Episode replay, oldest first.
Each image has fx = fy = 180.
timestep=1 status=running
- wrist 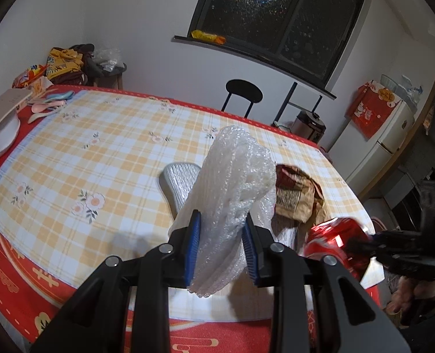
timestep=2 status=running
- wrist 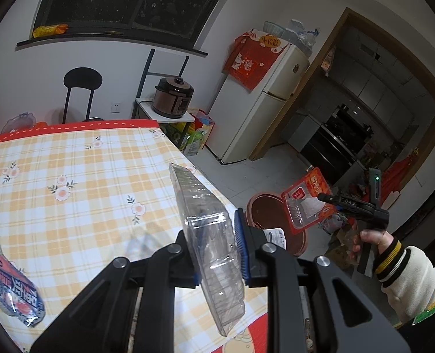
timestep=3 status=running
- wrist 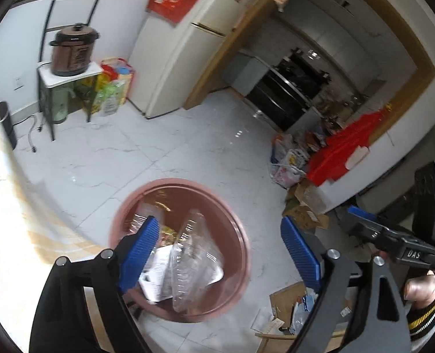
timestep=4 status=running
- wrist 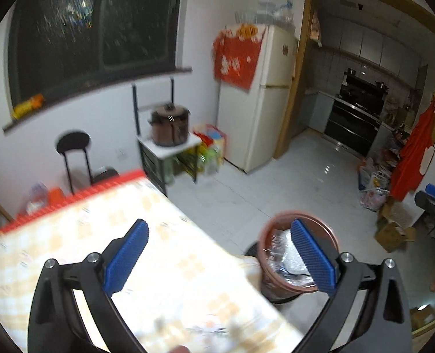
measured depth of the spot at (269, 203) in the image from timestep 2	64.0 cm
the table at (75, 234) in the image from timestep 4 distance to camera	33.2 cm
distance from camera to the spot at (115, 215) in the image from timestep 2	30.0 cm
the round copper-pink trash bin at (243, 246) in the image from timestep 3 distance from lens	33.1 cm
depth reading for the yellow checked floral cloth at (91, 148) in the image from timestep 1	34.1 cm
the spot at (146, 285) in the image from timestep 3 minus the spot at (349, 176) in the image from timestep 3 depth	-109.2 cm
